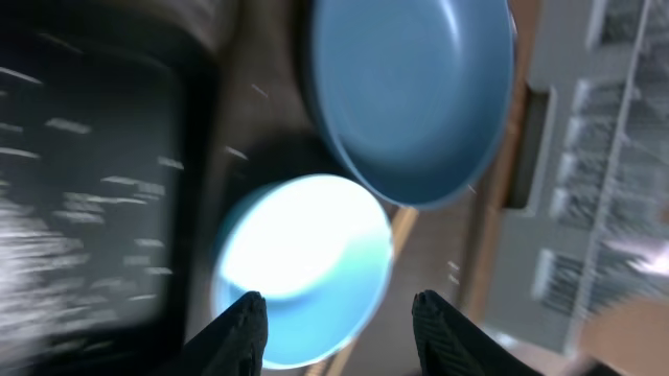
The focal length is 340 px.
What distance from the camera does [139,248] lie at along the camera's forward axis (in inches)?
7.42

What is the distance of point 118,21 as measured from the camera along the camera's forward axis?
146 millimetres

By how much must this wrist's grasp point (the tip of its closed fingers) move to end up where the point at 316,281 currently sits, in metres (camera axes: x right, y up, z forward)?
(-0.015, -0.037, 0.165)

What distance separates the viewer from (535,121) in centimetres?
40.4

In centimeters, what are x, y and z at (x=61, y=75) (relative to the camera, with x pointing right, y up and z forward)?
(-12.9, 5.3, 15.6)

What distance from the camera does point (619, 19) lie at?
0.342m

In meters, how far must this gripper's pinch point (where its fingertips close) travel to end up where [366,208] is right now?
0.138

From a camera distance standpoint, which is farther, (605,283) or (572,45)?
(605,283)

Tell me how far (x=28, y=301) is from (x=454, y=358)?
200mm

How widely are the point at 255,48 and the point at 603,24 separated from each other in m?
0.369

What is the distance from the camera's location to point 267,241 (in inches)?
9.10

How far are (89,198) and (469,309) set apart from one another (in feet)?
1.334

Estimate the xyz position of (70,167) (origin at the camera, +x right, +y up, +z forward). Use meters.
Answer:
(-0.130, 0.010, 0.164)

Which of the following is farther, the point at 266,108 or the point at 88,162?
the point at 266,108

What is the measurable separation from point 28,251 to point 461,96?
0.319m

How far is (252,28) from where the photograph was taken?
0.671 feet

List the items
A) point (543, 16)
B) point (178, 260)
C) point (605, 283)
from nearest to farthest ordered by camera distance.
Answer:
point (178, 260)
point (543, 16)
point (605, 283)

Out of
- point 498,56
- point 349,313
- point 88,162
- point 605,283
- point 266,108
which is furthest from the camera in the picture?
point 605,283

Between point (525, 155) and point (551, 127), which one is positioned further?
point (525, 155)

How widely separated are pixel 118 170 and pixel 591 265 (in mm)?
426

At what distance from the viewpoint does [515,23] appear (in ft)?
1.234

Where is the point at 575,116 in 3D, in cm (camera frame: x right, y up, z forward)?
(26.0, 7.9, 36.6)

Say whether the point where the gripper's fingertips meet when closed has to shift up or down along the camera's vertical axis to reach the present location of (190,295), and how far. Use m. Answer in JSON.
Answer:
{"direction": "down", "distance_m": 0.028}

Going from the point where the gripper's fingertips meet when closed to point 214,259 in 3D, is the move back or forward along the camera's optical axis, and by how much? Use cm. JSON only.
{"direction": "forward", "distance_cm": 10.6}

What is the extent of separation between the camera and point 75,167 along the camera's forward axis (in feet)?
0.543

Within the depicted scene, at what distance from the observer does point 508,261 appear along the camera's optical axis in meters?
0.412

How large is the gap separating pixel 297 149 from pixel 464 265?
255 mm
